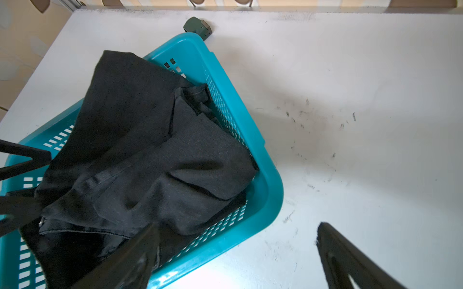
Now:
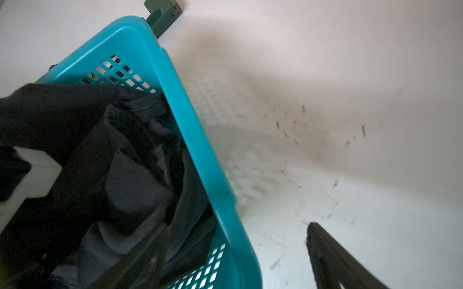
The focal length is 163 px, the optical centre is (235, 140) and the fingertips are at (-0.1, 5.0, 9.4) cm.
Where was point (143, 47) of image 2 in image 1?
[197, 52]
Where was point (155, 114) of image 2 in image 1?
[202, 99]
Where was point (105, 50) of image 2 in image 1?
[168, 55]
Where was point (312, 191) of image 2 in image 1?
[315, 162]
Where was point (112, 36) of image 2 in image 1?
[174, 45]
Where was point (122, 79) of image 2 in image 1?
[177, 74]
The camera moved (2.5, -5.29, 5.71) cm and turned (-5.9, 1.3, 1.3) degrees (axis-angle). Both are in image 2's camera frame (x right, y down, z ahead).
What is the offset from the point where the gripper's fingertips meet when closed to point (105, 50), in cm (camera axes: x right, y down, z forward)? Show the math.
Match in image 1: (168, 55)
Lens distortion: small
With the camera's turn undone = (168, 55) rotated by (5.9, -1.3, -1.3) degrees = (157, 33)
Shift in x = 157 − 105 = 52 px
Pixels from centre = 157 − 235 = -78 px
Depth = (focal length × move right − pixels from centre × move ahead) ÷ shift = (163 × 2.5 − (-78) × 5.71) ÷ 52 = (407.5 − (-445.38)) ÷ 52 = 852.88 ÷ 52 = 16.4 cm
Right of the camera ≈ -13.2 cm
Down from the camera ≈ -8.6 cm
Offset = (right, down, depth) − fingertips = (-13.2, -8.6, 16.4) − (-0.1, 5.0, 9.4) = (-13.1, -13.6, 7.0) cm
Between the fingers? no
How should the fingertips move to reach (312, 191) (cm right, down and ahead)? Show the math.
Match in image 1: (315, 162)
Lens distortion: small
With the camera's turn undone = (315, 162) rotated by (5.9, -1.3, -1.3) degrees = (310, 143)
Shift in y = 143 − 191 = -48 px
Pixels from centre = 143 − 140 = 3 px
Depth = (focal length × move down − pixels from centre × move ahead) ÷ shift = (163 × (-5.29) − 3 × 5.71) ÷ (-48) = (-862.27 − 17.13) ÷ (-48) = -879.4 ÷ (-48) = 18.3 cm
Right of the camera ≈ 8.7 cm
Down from the camera ≈ 5.4 cm
Offset = (right, down, depth) − fingertips = (8.7, 5.4, 18.3) − (-0.1, 5.0, 9.4) = (8.8, 0.4, 8.9) cm
Between the fingers? no
